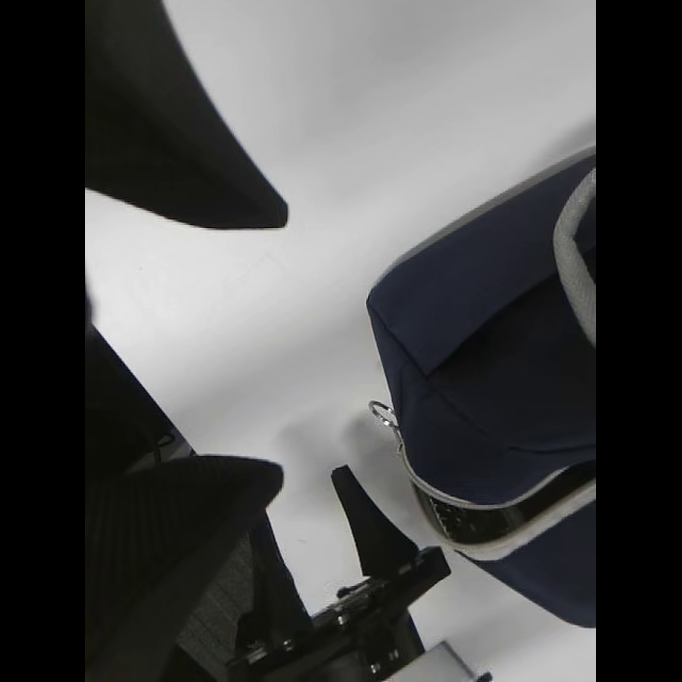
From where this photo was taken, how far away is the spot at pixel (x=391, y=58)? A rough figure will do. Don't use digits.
three hundred seven millimetres

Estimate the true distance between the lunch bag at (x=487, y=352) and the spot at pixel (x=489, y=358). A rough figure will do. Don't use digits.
five millimetres

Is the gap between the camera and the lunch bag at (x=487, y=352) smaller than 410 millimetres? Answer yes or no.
yes

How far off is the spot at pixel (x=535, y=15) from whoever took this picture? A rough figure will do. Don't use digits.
three hundred eleven millimetres

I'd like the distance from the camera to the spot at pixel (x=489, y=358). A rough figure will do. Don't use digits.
two hundred thirty-seven millimetres

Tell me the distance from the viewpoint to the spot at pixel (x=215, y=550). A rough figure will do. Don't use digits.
eighty-eight millimetres

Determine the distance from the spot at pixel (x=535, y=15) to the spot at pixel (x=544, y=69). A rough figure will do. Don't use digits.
thirty millimetres

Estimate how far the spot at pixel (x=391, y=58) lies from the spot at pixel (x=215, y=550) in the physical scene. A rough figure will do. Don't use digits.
two hundred ninety-nine millimetres

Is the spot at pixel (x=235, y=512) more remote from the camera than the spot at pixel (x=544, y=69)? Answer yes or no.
no

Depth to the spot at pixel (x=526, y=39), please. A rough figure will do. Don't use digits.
three hundred fourteen millimetres

